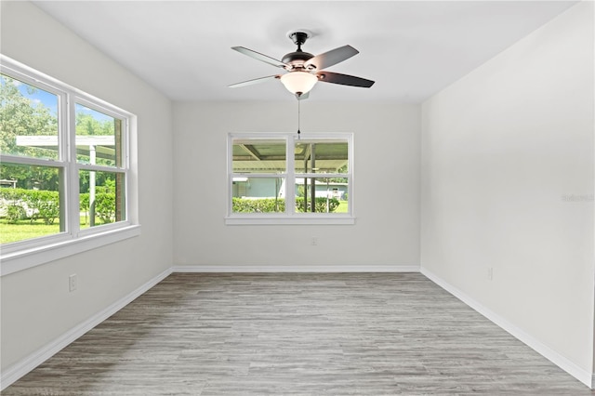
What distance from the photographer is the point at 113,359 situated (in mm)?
2373

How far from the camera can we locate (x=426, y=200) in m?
4.63

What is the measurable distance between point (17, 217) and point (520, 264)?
376 cm

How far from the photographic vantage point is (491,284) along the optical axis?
313cm

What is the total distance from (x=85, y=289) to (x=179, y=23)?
2.26 m

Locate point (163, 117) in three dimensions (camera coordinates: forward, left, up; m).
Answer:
(4.41, 1.77, 1.06)

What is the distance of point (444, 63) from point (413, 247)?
259 cm

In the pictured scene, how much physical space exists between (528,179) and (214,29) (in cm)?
270

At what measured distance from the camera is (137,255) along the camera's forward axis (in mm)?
3721

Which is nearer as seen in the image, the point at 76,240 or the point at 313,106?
the point at 76,240

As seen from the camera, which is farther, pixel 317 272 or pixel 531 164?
pixel 317 272

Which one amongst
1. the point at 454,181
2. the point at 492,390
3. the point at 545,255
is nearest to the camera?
the point at 492,390

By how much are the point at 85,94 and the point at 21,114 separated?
2.02ft

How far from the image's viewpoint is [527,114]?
263 cm

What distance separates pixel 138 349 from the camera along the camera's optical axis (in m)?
2.51

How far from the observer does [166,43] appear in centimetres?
279

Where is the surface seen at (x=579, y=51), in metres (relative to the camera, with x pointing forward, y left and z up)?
(2.16, -1.82, 0.94)

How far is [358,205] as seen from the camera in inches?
190

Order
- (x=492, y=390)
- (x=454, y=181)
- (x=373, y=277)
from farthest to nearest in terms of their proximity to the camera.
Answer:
(x=373, y=277)
(x=454, y=181)
(x=492, y=390)

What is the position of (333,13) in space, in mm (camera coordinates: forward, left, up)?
(2309, -246, 1269)

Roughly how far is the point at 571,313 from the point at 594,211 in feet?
2.34

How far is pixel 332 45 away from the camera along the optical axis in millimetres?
2809

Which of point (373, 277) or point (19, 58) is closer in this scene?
point (19, 58)
